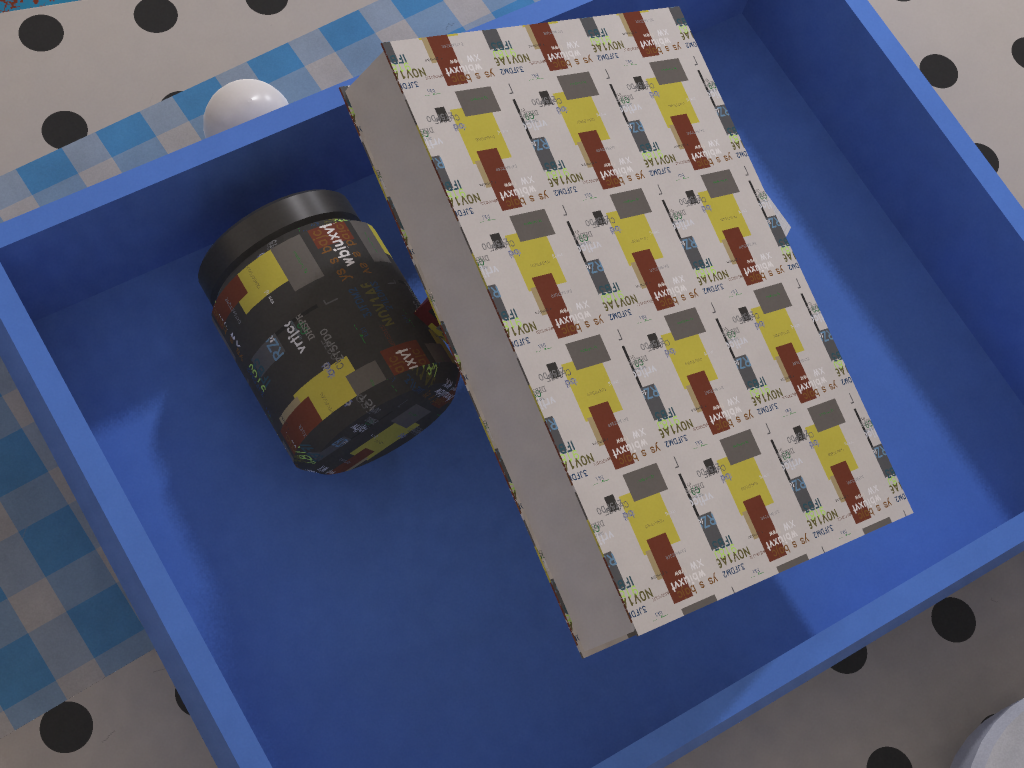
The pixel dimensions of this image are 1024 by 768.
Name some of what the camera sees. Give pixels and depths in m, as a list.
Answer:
- jar (326, 331): 0.663 m

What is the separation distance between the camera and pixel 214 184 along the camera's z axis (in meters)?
0.708

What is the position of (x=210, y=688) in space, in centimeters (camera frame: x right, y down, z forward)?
(-10.6, 10.7, 60.5)

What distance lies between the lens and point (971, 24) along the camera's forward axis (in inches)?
34.32

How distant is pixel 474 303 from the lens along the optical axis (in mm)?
612

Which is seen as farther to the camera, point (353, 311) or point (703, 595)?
point (353, 311)

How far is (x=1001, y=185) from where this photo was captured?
743 millimetres

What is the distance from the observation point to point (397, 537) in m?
0.714

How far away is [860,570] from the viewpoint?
2.428ft

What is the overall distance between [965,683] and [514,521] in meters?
0.203

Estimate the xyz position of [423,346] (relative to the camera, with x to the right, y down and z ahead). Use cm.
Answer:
(-3.5, -1.5, 67.3)

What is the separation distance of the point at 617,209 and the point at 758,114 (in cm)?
20.2

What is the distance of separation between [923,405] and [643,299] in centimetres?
19.7

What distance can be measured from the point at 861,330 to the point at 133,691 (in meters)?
0.358

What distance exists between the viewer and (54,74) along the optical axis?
2.555ft

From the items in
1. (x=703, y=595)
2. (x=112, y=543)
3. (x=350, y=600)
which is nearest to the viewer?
(x=703, y=595)

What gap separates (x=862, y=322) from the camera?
2.589ft

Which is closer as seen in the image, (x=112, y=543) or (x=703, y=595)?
(x=703, y=595)
